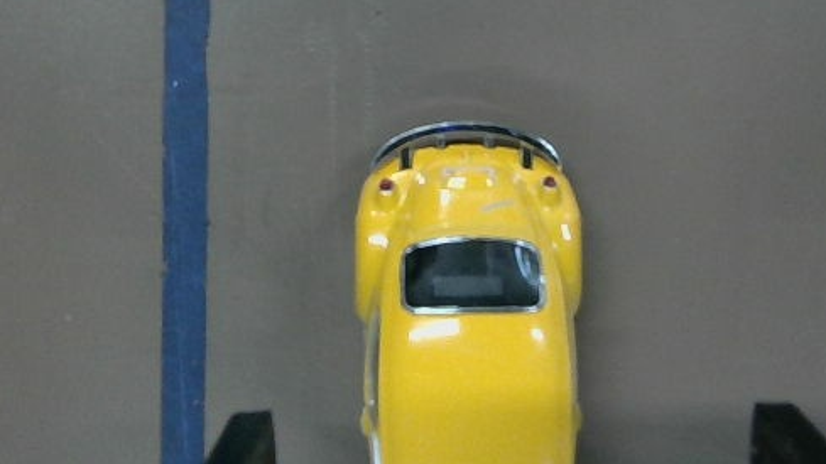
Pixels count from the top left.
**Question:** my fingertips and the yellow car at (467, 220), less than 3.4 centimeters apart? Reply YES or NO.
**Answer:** NO.

